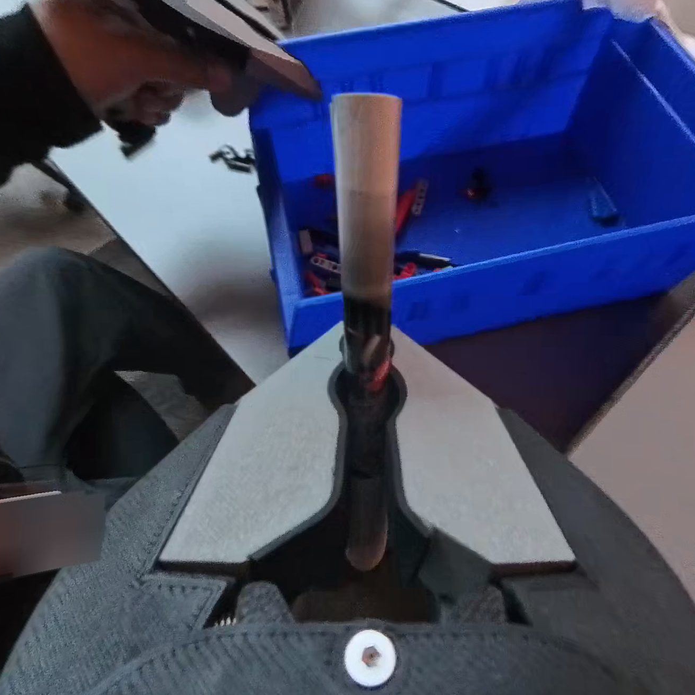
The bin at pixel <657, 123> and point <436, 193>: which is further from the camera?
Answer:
Point <436, 193> is deeper.
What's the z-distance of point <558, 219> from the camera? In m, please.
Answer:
The depth is 0.34 m.
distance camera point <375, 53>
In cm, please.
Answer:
It's 32 cm away.
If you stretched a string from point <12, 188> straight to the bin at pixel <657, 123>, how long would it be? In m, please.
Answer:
approx 2.03 m
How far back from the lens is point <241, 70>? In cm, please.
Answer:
29 cm.
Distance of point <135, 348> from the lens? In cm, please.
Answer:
About 68 cm from the camera.
